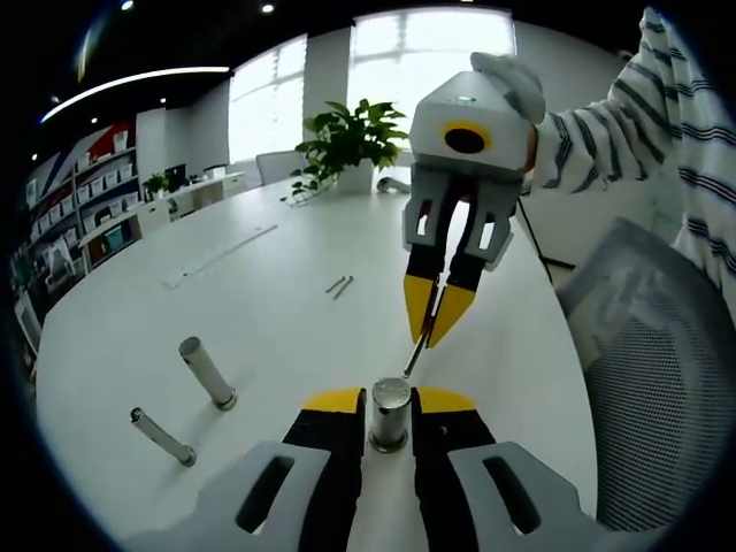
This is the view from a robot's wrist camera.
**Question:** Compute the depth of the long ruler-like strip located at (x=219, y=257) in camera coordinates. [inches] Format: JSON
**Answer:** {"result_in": 15.3}

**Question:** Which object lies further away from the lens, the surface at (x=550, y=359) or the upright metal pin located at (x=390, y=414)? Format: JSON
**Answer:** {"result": "surface at (x=550, y=359)"}

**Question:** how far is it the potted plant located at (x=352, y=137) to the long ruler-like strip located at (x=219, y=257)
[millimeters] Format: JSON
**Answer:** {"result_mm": 607}

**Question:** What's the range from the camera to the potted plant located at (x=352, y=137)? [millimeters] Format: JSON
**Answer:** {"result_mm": 735}

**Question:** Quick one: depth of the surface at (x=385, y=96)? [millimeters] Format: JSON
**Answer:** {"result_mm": 2017}

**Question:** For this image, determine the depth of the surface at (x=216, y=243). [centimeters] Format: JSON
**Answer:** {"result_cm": 45.0}

